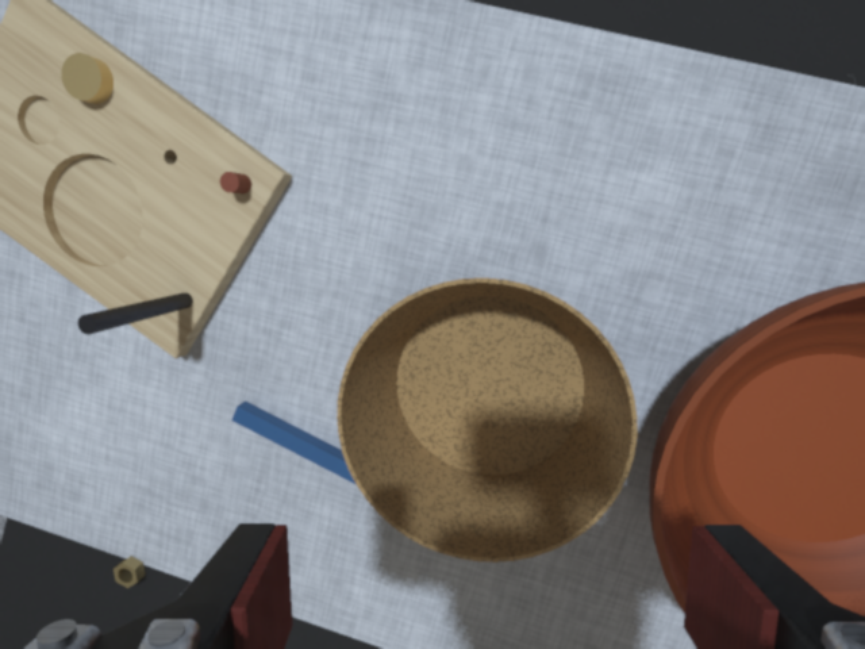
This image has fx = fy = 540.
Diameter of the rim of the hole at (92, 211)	5 centimetres
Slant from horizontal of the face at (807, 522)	0°
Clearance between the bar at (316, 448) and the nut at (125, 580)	11 centimetres
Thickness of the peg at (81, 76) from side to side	2 centimetres
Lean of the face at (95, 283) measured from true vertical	90°
